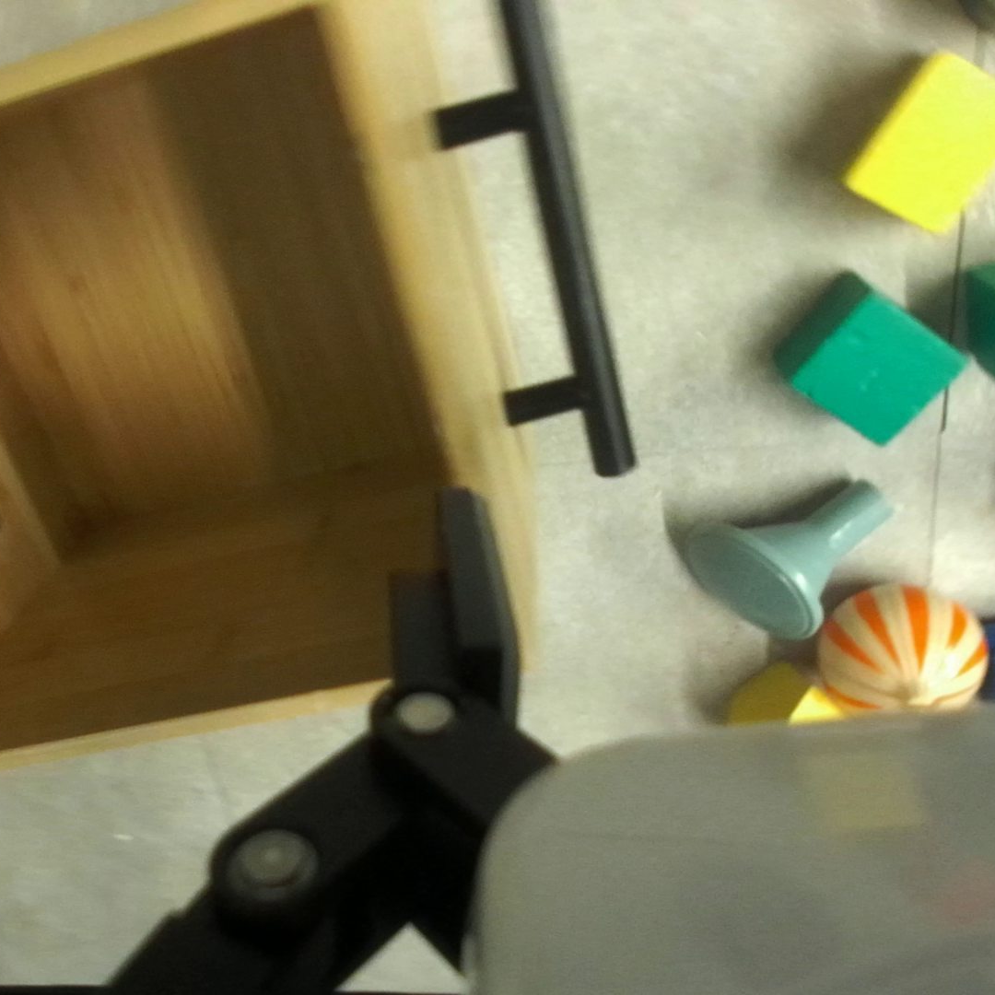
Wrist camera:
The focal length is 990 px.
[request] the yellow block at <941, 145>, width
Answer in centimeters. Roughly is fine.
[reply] 3
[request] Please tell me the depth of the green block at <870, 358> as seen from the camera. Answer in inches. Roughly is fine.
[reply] 12
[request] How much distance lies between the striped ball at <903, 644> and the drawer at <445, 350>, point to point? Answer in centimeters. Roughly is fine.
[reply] 23
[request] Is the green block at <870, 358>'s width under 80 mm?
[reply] yes
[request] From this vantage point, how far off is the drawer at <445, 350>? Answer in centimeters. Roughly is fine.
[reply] 20
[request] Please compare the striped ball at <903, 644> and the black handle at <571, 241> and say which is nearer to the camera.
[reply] black handle
